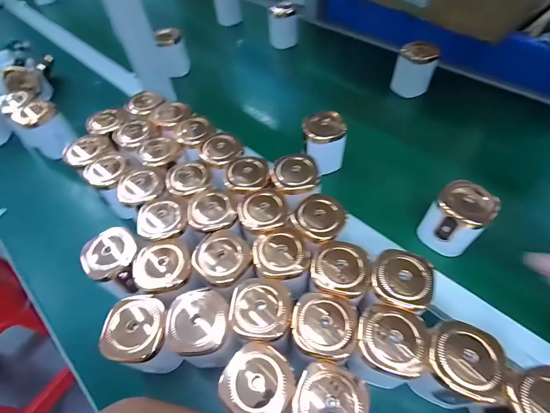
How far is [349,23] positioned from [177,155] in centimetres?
52.4

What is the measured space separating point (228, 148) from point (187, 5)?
3.576 feet

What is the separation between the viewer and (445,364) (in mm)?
234

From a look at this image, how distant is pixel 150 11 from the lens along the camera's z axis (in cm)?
110.2

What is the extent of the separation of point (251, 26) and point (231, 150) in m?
0.533

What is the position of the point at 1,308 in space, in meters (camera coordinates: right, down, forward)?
(-0.589, 0.219, 0.651)

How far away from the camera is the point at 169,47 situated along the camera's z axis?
1.930 feet

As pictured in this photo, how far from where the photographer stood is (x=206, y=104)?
29.83 inches

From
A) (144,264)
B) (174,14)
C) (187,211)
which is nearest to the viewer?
(144,264)

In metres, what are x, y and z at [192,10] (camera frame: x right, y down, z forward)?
(-0.327, -0.776, 1.202)

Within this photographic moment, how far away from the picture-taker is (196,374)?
31.5 cm

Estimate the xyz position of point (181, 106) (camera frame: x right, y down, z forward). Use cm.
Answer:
(-13.9, -14.8, 44.9)

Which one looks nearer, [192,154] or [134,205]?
[134,205]

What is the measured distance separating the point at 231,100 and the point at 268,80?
114mm

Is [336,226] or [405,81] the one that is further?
[405,81]

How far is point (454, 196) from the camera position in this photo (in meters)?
0.322

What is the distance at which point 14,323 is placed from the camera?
68.0 cm

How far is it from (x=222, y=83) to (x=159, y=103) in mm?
341

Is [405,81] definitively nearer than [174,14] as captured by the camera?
Yes

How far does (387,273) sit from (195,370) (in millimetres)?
219

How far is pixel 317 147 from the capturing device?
0.417 m

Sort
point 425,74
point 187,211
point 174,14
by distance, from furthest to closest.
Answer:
point 174,14, point 425,74, point 187,211

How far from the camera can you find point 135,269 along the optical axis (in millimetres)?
299
